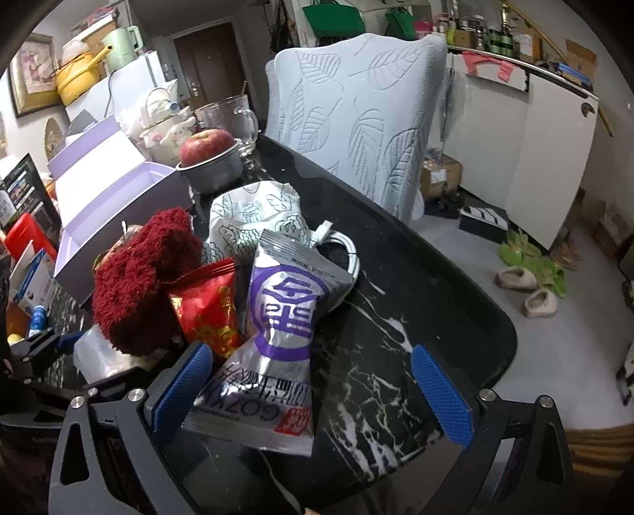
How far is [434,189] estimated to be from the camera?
4.270 feet

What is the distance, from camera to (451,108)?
1.055 meters

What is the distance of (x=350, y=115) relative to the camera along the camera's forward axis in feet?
1.218

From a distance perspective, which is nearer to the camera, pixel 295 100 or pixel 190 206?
pixel 190 206

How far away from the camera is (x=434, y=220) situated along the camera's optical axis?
1.282 metres

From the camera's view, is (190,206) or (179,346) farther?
(190,206)

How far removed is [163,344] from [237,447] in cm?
7.6

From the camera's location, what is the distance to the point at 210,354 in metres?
0.105

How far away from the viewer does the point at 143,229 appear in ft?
0.476

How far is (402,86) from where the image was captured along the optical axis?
0.261 metres

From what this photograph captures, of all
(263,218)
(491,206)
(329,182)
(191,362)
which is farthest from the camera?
(491,206)

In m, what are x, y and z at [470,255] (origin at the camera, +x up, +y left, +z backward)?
(0.078, -0.818, -1.067)

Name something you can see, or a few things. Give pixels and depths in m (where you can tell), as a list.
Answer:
- glass mug [234,119]
- chair [357,111]: 0.356 m
- white cable [341,246]
- red packet [206,309]: 0.122 m
- white patterned cloth [254,218]: 0.183 m

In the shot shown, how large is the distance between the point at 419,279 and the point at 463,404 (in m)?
0.118

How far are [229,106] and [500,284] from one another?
4.054 feet

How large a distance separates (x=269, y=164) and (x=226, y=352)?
0.981 ft

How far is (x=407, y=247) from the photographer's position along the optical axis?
0.627 ft

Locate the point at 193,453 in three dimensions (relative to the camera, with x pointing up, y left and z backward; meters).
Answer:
(-0.114, 0.074, -0.106)
